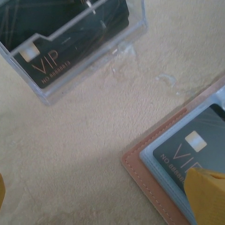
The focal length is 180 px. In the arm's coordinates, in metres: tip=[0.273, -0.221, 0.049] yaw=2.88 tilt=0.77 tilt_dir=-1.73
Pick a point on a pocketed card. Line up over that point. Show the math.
Pocketed card: pixel (206, 140)
Spot straight below the gripper: (96, 175)
Gap right in the picture ≈ 0.070 m
Gap up in the picture ≈ 0.022 m
Picture right, in the arm's axes = (cos(yaw), sin(yaw)) = (cos(2.88), sin(2.88)) = (-0.966, 0.259)
Picture up, in the arm's axes = (-sin(yaw), cos(yaw)) = (-0.259, -0.966)
Move = gap right × picture right + gap up × picture up = 0.070 × (-0.966, 0.259) + 0.022 × (-0.259, -0.966) = (-0.073, -0.003) m
Goal = tip + move = (0.273, -0.221) + (-0.073, -0.003) = (0.200, -0.224) m
Length of the move = √((-0.073)² + (-0.003)²) = 0.073 m
Already lined up (within 0.02 m)? 0.073 ≥ 0.02, so no
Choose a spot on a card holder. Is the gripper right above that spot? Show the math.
Card holder: pixel (144, 180)
Spot straight below the gripper: (96, 175)
Gap right in the picture ≈ 0.032 m
Gap up in the picture ≈ -0.002 m
Picture right, in the arm's axes = (cos(yaw), sin(yaw)) = (cos(2.88), sin(2.88)) = (-0.966, 0.259)
Picture up, in the arm's axes = (-sin(yaw), cos(yaw)) = (-0.259, -0.966)
Move = gap right × picture right + gap up × picture up = 0.032 × (-0.966, 0.259) + (-0.002) × (-0.259, -0.966) = (-0.030, 0.010) m
Goal = tip + move = (0.273, -0.221) + (-0.030, 0.010) = (0.243, -0.211) m
Length of the move = √((-0.030)² + 0.010²) = 0.032 m
Lined up (within 0.02 m)? 0.032 ≥ 0.02, so no
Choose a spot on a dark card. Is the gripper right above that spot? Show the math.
Dark card: pixel (49, 65)
Spot straight below the gripper: (96, 175)
Gap right in the picture ≈ -0.031 m
Gap up in the picture ≈ 0.074 m
Picture right, in the arm's axes = (cos(yaw), sin(yaw)) = (cos(2.88), sin(2.88)) = (-0.966, 0.259)
Picture up, in the arm's axes = (-sin(yaw), cos(yaw)) = (-0.259, -0.966)
Move = gap right × picture right + gap up × picture up = -0.031 × (-0.966, 0.259) + 0.074 × (-0.259, -0.966) = (0.011, -0.080) m
Goal = tip + move = (0.273, -0.221) + (0.011, -0.080) = (0.284, -0.301) m
Length of the move = √(0.011² + (-0.080)²) = 0.081 m
Lined up (within 0.02 m)? 0.081 ≥ 0.02, so no
